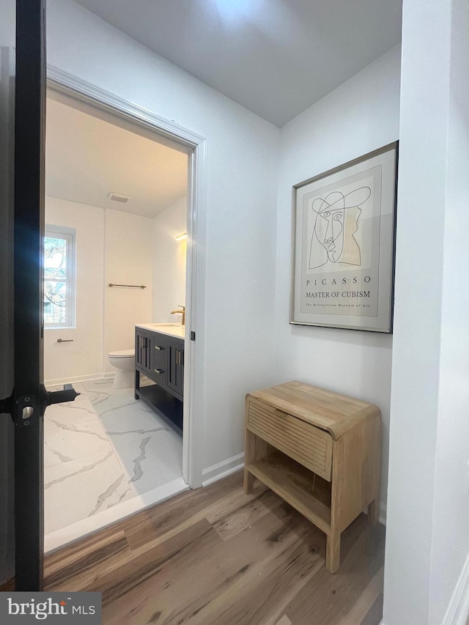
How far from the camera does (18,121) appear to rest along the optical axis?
60cm

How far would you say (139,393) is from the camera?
9.16 feet

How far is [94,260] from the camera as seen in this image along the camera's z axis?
3.55 meters

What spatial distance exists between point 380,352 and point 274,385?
0.82 m

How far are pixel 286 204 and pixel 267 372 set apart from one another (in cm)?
123

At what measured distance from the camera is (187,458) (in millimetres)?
1526

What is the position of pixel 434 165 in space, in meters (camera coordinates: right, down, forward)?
(0.56, -0.41, 0.70)

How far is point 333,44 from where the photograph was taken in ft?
4.08

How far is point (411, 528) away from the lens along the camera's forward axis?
2.43 ft

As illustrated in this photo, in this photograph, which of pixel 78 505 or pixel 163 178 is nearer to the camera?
pixel 78 505

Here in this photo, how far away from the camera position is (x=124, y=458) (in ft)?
5.83

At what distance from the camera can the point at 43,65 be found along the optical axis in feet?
2.36

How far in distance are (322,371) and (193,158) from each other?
4.97 feet

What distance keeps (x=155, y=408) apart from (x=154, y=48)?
257 centimetres

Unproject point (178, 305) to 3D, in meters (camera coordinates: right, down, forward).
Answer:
(-0.75, -0.09, 3.31)

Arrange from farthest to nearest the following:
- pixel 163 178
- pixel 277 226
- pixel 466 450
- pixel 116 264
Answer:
1. pixel 116 264
2. pixel 163 178
3. pixel 277 226
4. pixel 466 450

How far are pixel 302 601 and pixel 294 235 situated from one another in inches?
71.1

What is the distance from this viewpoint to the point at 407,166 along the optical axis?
76cm

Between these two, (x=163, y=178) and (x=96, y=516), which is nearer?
(x=96, y=516)

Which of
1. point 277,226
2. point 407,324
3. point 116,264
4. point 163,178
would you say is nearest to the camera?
point 407,324

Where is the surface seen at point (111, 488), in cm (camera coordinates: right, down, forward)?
(-74, 105, 149)

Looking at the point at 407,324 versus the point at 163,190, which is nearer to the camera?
the point at 407,324

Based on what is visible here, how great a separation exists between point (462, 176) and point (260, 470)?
5.21ft
